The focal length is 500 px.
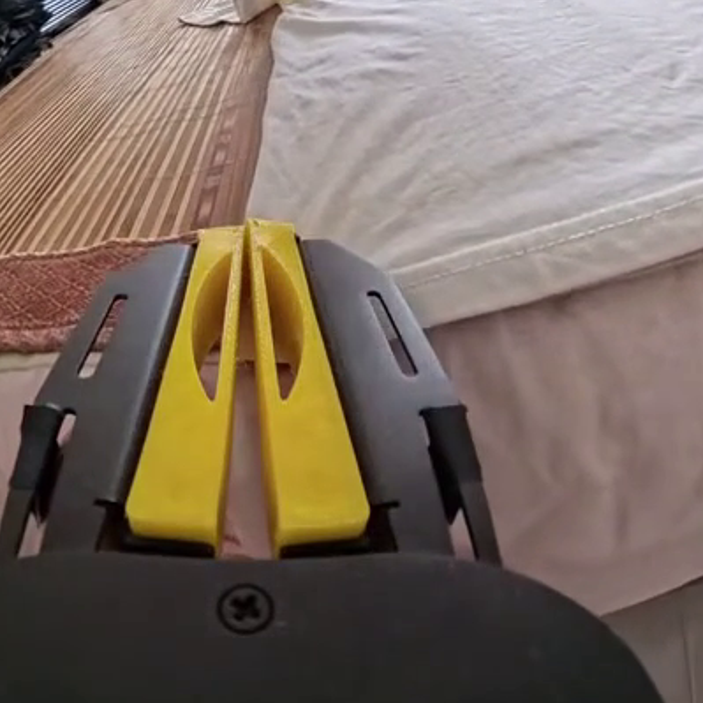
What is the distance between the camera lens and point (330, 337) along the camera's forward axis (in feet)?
0.311

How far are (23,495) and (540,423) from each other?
147mm

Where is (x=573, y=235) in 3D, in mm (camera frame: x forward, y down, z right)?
(160, -35, 76)

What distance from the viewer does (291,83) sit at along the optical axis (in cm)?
30.9

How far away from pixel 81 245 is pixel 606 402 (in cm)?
25.8

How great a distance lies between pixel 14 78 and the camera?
0.701 m

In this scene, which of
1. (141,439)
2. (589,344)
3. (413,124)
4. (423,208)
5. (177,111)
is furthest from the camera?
(177,111)

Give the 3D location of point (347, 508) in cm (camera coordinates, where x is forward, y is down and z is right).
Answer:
(7.2, 2.3, 0.0)

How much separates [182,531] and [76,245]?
23.6 centimetres

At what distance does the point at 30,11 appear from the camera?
733mm

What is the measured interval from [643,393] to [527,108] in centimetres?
14.3

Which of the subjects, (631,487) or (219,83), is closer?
(631,487)

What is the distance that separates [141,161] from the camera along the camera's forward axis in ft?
0.996

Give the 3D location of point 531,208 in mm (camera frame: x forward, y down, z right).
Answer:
(174, -48, 67)

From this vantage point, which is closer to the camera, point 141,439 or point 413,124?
point 141,439

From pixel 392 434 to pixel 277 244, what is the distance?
5.8 cm

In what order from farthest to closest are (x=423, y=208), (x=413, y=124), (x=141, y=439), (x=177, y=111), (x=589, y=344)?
(x=177, y=111) → (x=413, y=124) → (x=423, y=208) → (x=589, y=344) → (x=141, y=439)

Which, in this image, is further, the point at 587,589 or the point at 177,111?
the point at 177,111

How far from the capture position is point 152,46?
549 millimetres

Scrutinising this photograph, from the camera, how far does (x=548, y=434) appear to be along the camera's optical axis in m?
0.163

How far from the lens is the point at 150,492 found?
0.225 feet

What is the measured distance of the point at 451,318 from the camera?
0.521 ft

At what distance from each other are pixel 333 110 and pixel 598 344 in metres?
0.197
